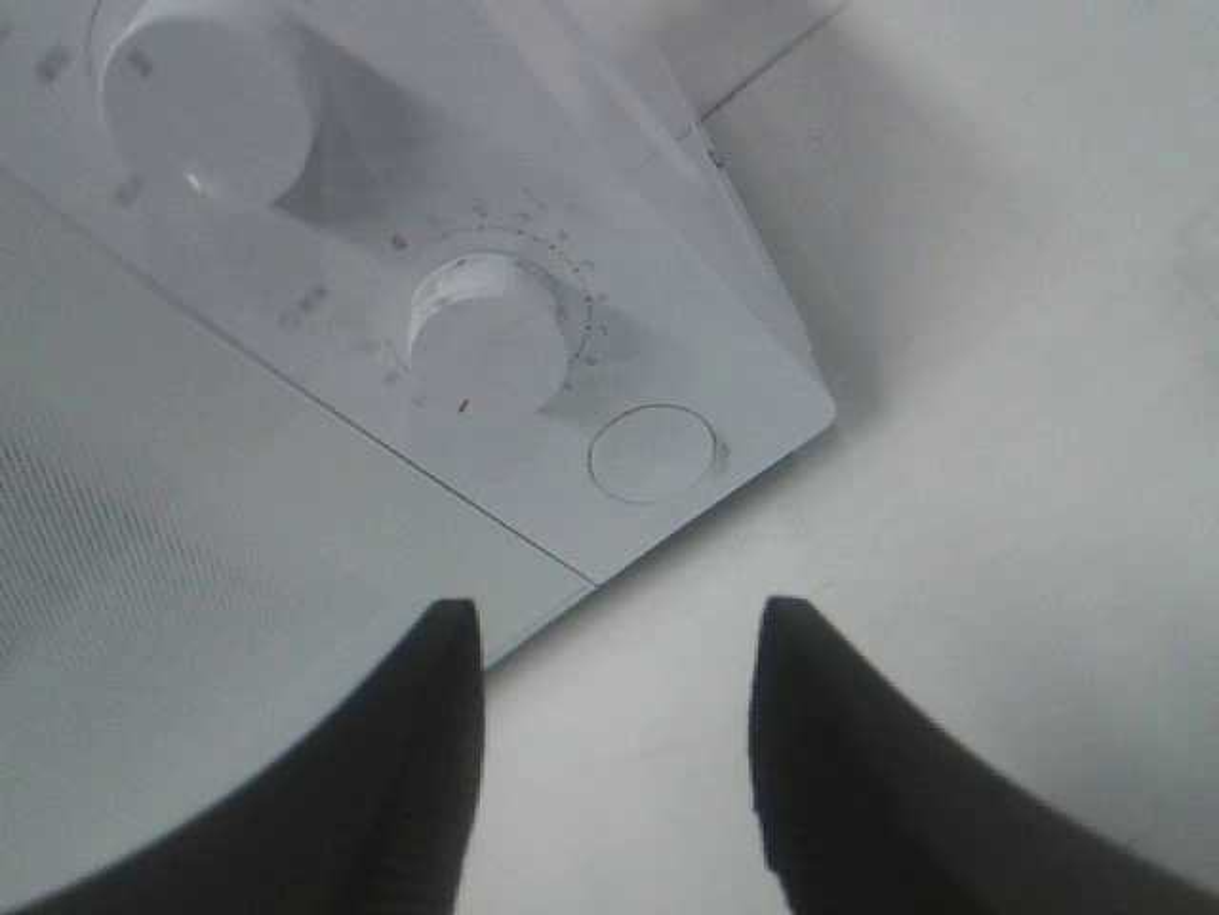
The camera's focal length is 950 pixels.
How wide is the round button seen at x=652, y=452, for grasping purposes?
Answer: 0.035 m
